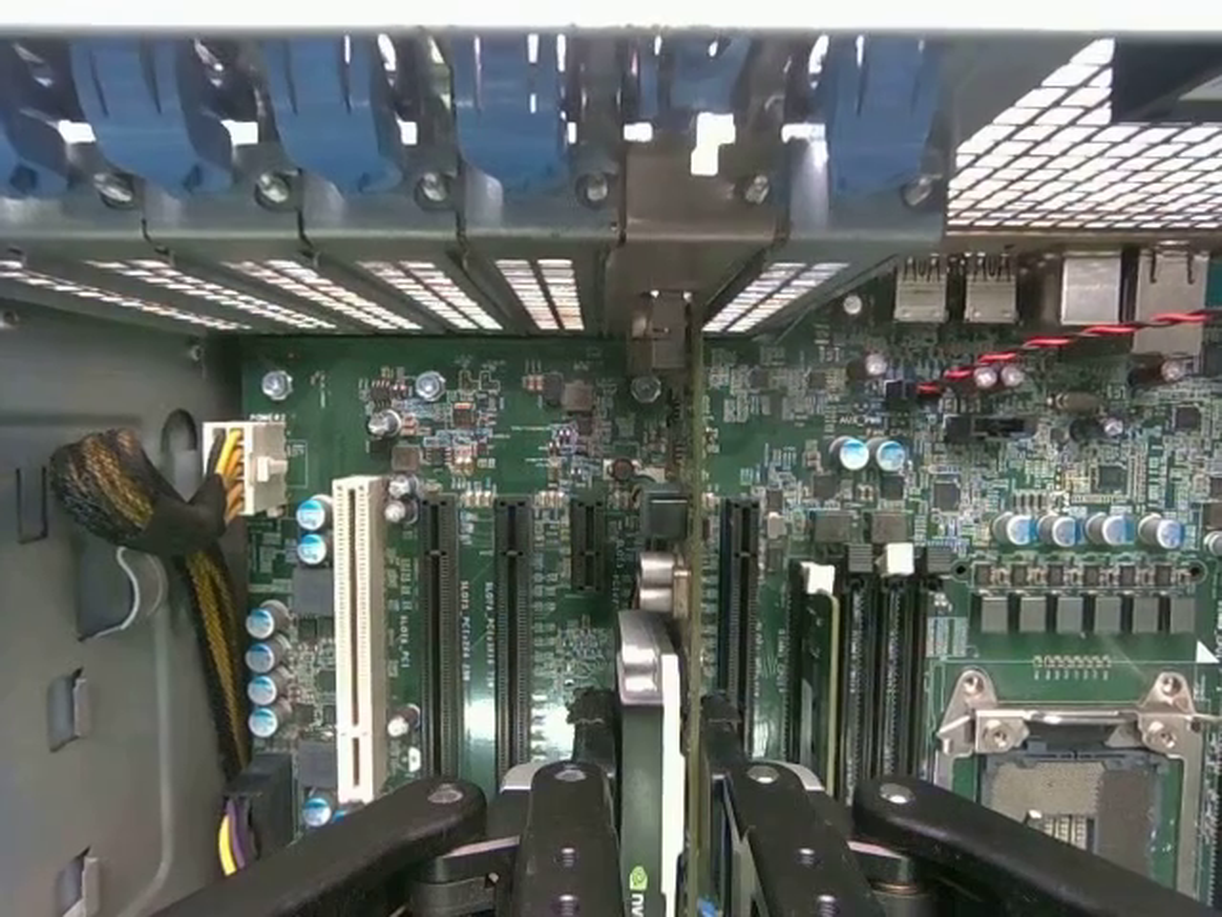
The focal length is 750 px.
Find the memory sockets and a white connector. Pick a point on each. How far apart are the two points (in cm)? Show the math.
Memory sockets: at (862, 661), depth ≈ 20.8 cm
White connector: at (352, 631), depth ≈ 19.8 cm
Difference in the image plane ≈ 13.8 cm
Depth difference = 20.8 − 19.8 = 1.0 cm
Straight-line distance = √(difference in the image plane² + depth difference²) = √(13.8² + 1.0²) = 13.8 cm
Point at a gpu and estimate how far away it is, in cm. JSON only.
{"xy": [648, 736], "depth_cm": 12.9}
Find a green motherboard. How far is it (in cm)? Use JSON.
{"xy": [535, 411], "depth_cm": 20.5}
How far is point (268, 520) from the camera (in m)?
0.206
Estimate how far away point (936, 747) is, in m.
0.210
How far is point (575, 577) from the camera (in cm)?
20.4
